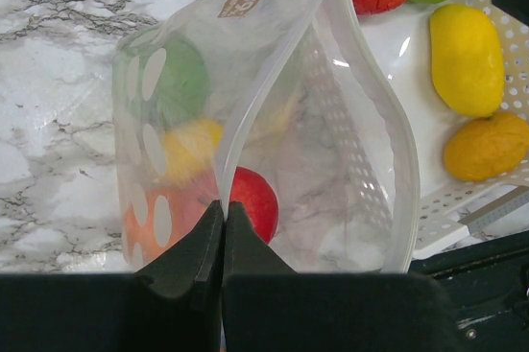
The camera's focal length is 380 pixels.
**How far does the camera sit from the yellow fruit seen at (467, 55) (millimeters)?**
370 millimeters

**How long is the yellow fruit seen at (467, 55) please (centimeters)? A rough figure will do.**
11 centimeters

